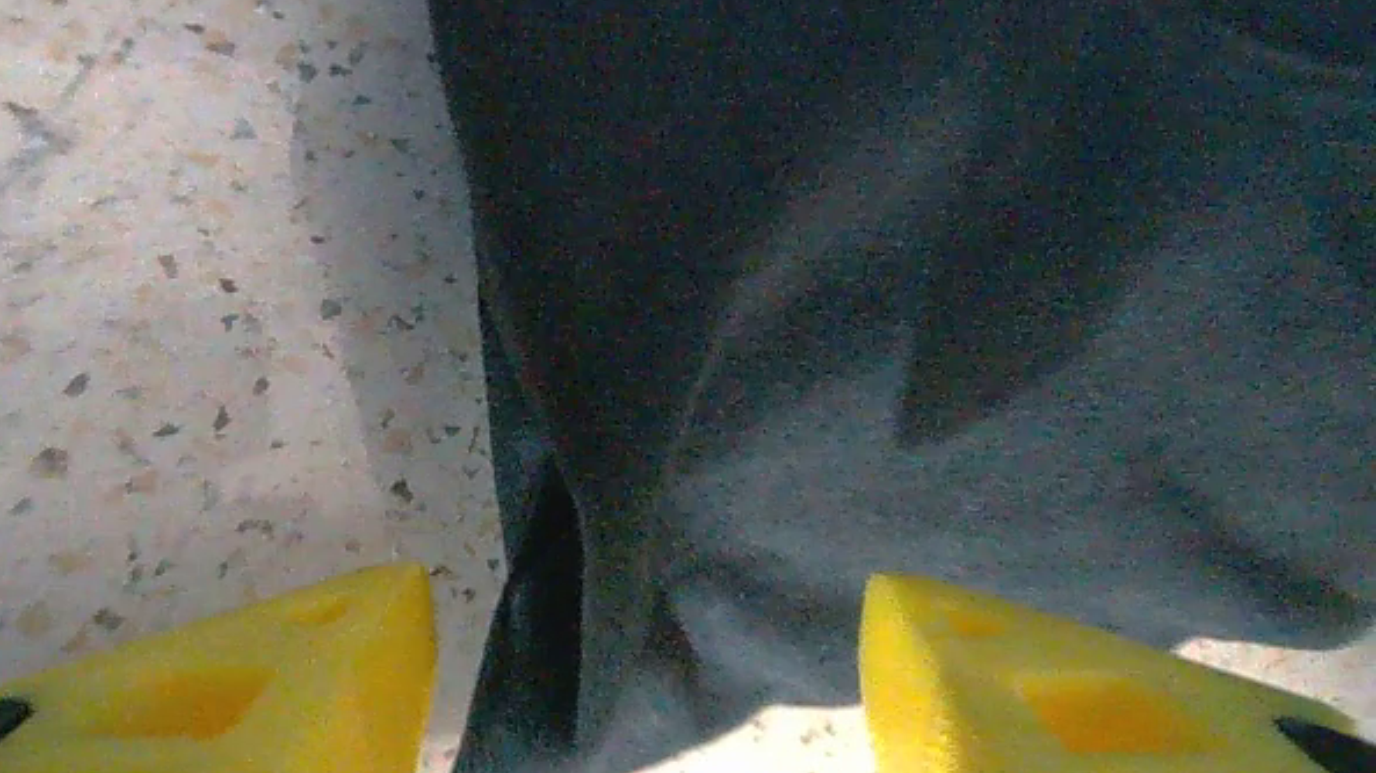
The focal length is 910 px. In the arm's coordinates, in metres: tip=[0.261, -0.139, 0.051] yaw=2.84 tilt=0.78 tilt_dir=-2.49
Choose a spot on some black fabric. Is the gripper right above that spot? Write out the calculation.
Black fabric: at (759, 333)
Where the gripper would land: (524, 570)
Gap right in the image ≈ 0.040 m
Gap up in the image ≈ 0.034 m
Image right, in the arm's axes = (cos(yaw), sin(yaw)) = (cos(2.84), sin(2.84)) = (-0.955, 0.297)
Image up, in the arm's axes = (-sin(yaw), cos(yaw)) = (-0.297, -0.955)
Move = gap right × image right + gap up × image up = 0.040 × (-0.955, 0.297) + 0.034 × (-0.297, -0.955) = (-0.048, -0.021) m
New position = tip + move = (0.261, -0.139) + (-0.048, -0.021) = (0.213, -0.160) m
Length of the move = √((-0.048)² + (-0.021)²) = 0.052 m
Lined up (within 0.02 m)? 0.052 ≥ 0.02, so no
